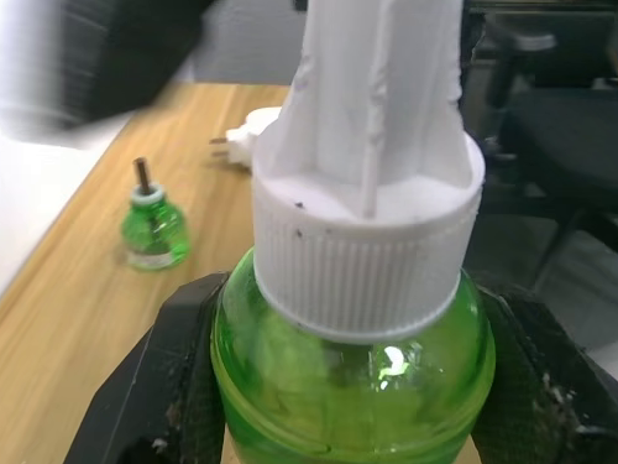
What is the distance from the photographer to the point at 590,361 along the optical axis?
64 millimetres

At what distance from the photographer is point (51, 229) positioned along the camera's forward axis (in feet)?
1.132

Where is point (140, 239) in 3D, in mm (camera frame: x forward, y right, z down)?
(306, -107, 5)

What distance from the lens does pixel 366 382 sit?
0.061 metres

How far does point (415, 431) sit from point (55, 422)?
223mm

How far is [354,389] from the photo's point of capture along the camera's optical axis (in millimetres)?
61

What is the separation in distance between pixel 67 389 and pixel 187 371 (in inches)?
8.62

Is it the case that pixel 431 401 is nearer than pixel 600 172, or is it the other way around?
pixel 431 401

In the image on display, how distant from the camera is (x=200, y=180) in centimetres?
40.7

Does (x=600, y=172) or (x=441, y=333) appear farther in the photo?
(x=600, y=172)

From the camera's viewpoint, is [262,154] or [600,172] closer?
[262,154]

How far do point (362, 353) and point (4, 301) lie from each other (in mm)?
298

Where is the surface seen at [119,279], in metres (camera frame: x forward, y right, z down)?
(0.308, -0.121, 0.030)

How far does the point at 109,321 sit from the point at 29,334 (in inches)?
1.72

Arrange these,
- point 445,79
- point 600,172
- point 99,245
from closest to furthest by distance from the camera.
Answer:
point 445,79, point 99,245, point 600,172

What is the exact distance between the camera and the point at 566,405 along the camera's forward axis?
0.059m

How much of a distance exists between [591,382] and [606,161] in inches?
36.54

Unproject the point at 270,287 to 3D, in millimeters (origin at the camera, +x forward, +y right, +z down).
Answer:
(61, -5, 7)

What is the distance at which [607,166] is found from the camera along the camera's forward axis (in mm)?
839

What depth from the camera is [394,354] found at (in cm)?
6.1

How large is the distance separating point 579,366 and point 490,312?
0.014 meters

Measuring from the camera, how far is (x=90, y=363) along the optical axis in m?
0.257

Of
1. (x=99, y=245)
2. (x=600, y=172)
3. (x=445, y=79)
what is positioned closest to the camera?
(x=445, y=79)
